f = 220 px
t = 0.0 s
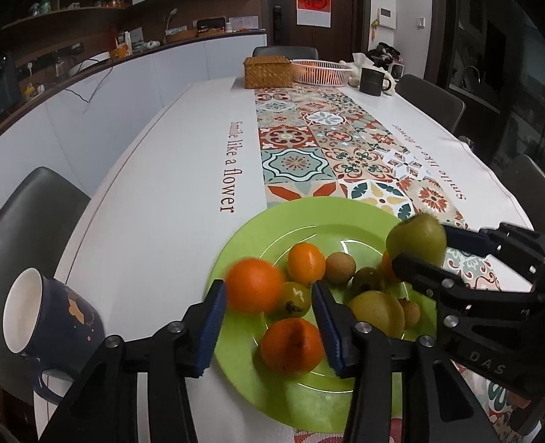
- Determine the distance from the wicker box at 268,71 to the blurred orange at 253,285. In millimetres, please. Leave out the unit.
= 710
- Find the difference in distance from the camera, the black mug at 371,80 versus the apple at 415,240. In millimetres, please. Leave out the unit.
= 491
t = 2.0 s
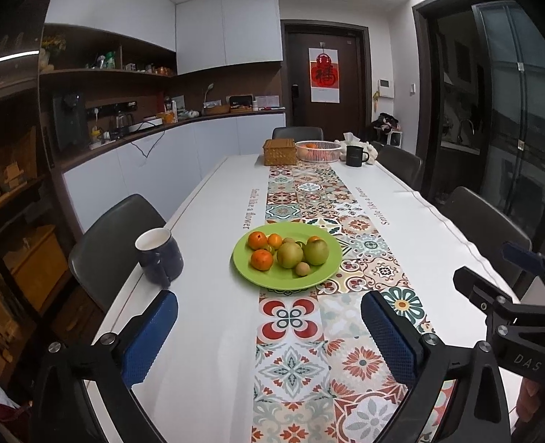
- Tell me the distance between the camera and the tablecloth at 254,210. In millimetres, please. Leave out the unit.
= 660
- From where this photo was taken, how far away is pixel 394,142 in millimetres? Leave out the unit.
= 2011
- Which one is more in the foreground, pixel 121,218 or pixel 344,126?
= pixel 121,218
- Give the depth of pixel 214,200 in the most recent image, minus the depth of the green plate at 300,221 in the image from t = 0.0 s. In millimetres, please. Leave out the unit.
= 526
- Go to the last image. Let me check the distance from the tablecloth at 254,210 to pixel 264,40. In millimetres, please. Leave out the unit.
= 1856
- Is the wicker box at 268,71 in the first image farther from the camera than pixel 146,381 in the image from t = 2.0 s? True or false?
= true
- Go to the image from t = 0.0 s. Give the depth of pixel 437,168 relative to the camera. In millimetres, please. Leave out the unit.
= 334
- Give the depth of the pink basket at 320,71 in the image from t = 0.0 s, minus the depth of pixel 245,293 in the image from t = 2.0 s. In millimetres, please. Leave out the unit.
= 256
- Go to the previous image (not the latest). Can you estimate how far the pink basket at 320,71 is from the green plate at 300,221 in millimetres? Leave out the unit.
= 682
